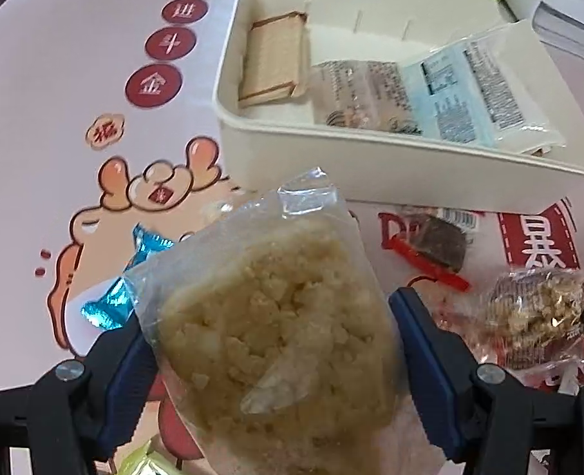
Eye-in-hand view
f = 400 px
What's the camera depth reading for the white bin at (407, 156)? approximately 9.7 in
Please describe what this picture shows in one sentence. A gripper with dark fingers is at a clear plastic package of pale tan food, above a patterned surface with other wrapped items and a white bin holding more packages.
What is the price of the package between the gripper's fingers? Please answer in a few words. The photo cannot show that.
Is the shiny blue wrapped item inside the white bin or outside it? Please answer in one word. Outside
